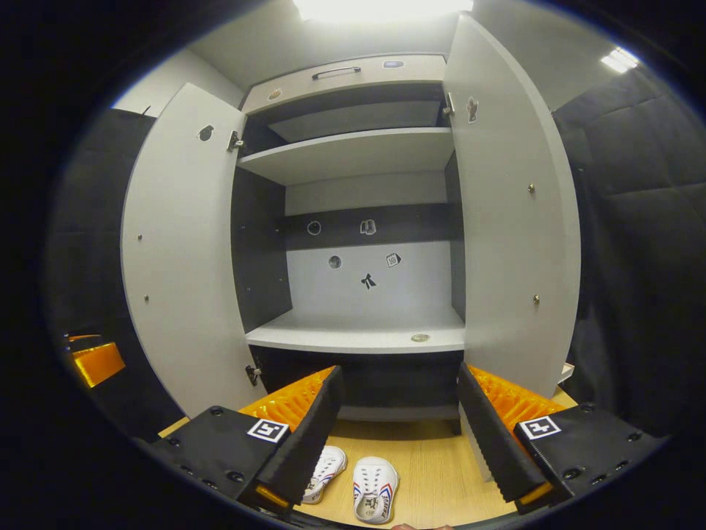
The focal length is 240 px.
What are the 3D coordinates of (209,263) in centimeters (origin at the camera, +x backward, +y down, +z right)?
(-38.9, -0.4, -27.8)

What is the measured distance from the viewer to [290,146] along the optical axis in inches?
17.24

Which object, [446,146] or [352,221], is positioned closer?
[446,146]

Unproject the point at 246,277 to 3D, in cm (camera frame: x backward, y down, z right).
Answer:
(-51.1, 3.2, -25.2)

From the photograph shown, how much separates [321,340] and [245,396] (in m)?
0.235

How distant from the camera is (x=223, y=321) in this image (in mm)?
403

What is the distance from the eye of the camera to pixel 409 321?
49.4 cm

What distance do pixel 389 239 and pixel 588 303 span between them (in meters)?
0.827

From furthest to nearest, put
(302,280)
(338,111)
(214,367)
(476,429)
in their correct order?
(302,280)
(338,111)
(214,367)
(476,429)

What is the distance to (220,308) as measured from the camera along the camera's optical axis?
1.313ft

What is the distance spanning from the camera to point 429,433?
39.7 cm

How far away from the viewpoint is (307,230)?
0.705 metres

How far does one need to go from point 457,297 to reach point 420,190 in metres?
0.362

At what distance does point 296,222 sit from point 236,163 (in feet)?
0.988

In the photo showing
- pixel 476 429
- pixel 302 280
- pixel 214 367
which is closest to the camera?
pixel 476 429

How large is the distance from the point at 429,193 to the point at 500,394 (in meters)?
0.642

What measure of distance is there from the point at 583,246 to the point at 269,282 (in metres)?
1.112

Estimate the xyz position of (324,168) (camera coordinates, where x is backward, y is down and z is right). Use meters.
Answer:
(-0.576, -0.290, -0.086)

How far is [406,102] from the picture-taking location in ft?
1.506

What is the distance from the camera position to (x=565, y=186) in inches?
4.15

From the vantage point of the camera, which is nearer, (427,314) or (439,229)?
(427,314)

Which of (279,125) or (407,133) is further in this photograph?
(279,125)

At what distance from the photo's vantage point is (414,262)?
2.123 ft
